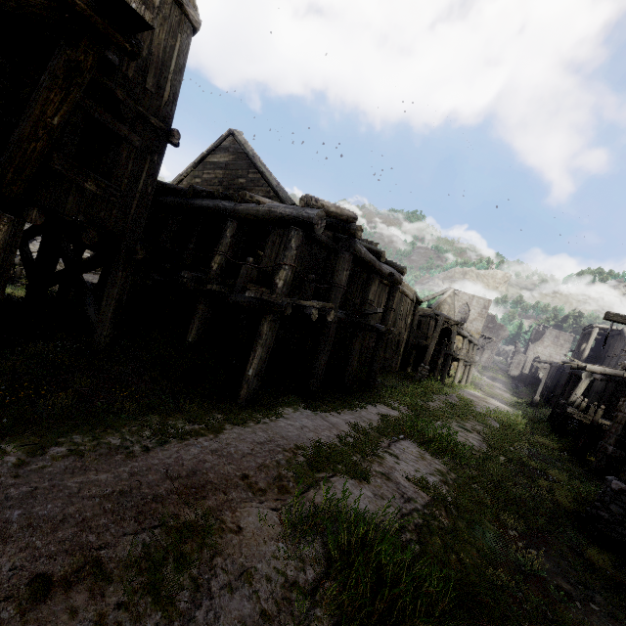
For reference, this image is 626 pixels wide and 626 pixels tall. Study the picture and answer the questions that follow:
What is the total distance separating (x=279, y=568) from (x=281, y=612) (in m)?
0.41

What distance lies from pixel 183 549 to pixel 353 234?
830 centimetres

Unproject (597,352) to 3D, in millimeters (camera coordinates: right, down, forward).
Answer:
(33107, 4616, 36469)

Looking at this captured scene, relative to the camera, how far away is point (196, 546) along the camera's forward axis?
124 inches

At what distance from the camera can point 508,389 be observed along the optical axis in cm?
4266

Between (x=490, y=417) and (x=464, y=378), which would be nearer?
(x=490, y=417)

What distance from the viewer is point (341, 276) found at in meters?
9.27

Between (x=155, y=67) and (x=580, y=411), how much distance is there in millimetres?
23342

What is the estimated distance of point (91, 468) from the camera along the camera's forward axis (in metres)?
3.68

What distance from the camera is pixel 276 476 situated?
458 centimetres

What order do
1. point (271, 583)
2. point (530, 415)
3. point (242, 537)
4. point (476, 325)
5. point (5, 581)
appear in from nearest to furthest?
point (5, 581) < point (271, 583) < point (242, 537) < point (530, 415) < point (476, 325)

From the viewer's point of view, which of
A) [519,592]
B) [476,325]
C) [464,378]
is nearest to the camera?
[519,592]

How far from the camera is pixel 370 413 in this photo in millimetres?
9102

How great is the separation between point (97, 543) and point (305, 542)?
2.08 meters

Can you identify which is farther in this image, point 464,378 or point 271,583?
point 464,378

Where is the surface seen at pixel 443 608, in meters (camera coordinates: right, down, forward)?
(1.37, 3.10, 3.28)

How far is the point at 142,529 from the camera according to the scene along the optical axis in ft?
10.3

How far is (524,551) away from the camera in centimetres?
501

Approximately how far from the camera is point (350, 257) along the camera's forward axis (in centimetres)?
944

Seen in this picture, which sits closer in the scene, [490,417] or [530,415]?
[490,417]

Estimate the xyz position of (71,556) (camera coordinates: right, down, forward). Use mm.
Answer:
(-2072, 2089, 2689)

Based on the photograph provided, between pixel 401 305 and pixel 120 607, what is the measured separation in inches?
767

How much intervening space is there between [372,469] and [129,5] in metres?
7.61
